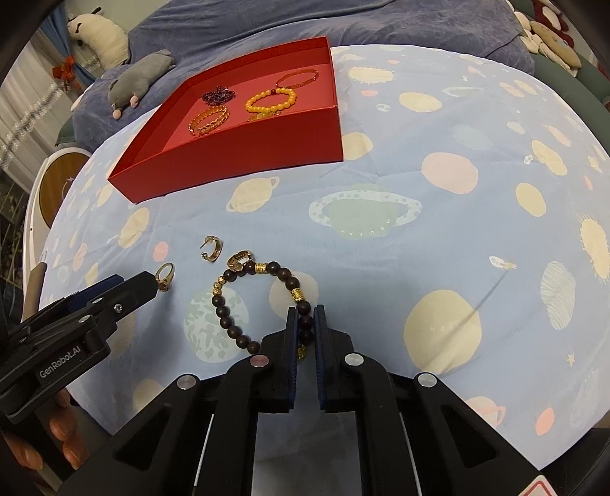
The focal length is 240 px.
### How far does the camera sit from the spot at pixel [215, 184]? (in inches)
The spot at pixel [215, 184] sits about 7.6in away.

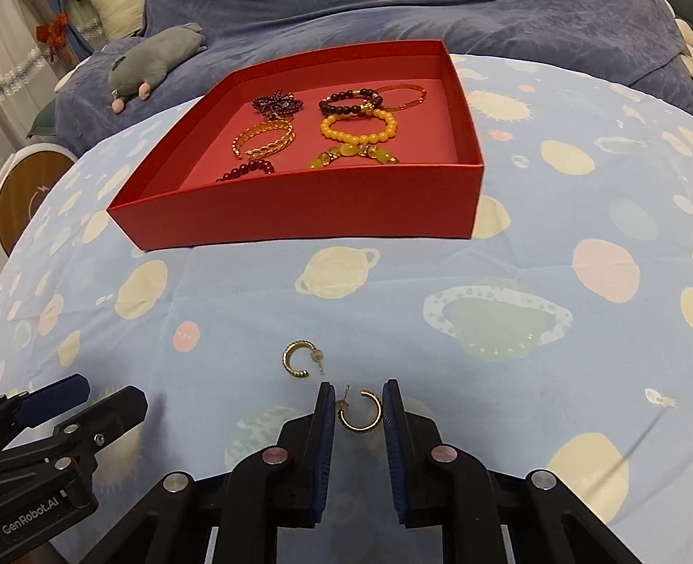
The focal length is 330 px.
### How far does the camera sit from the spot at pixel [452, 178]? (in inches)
The spot at pixel [452, 178] sits about 5.4in away.

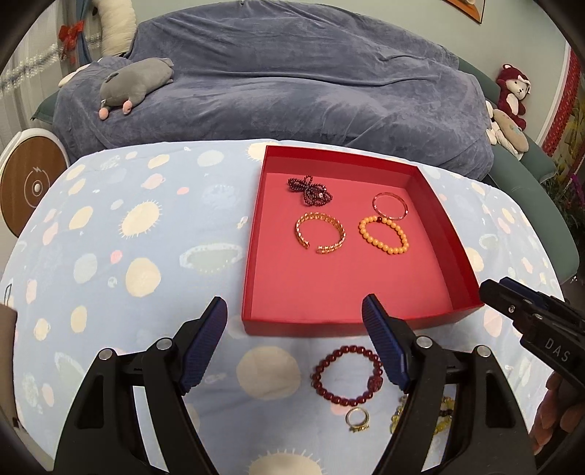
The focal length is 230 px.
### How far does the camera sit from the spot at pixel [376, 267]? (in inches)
The spot at pixel [376, 267] sits about 9.6in away.

